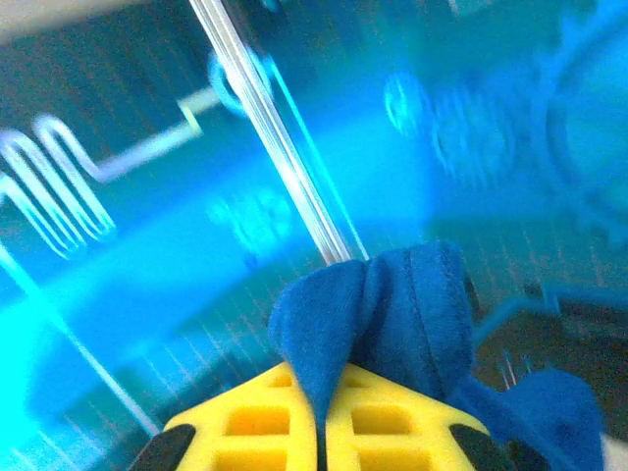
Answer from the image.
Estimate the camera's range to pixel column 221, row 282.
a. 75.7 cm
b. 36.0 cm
a. 75.7 cm

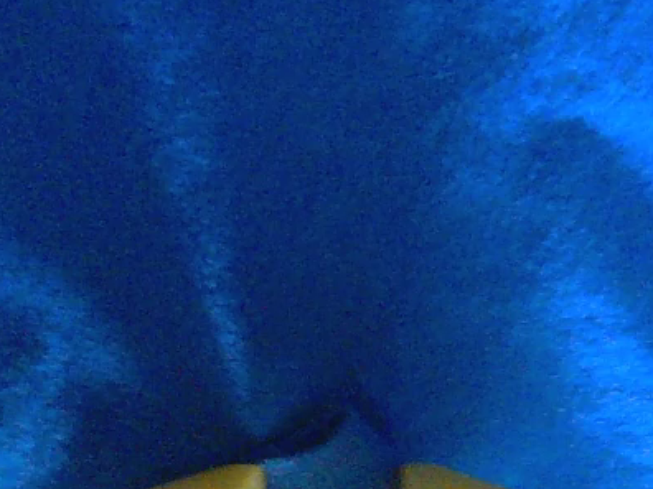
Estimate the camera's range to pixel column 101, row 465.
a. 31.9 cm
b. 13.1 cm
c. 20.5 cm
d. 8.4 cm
d. 8.4 cm

